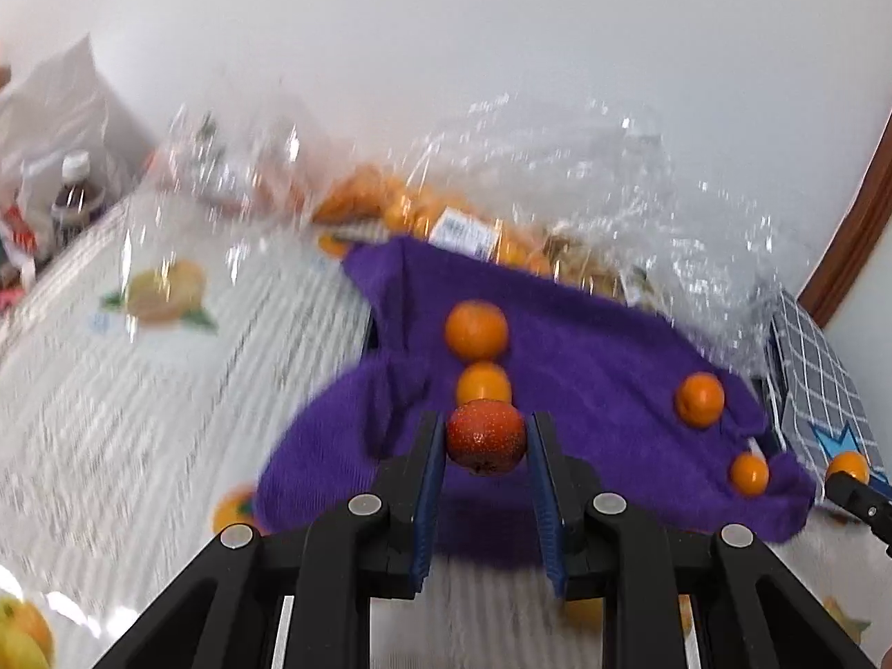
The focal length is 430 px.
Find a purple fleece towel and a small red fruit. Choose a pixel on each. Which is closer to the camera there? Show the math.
Purple fleece towel: at (604, 367), depth ~ 33.0 cm
Small red fruit: at (485, 432), depth ~ 11.0 cm
Compare the depths: 11.0 < 33.0
Closer: small red fruit
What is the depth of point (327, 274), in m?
0.300
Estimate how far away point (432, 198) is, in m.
0.391
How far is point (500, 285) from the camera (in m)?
0.334
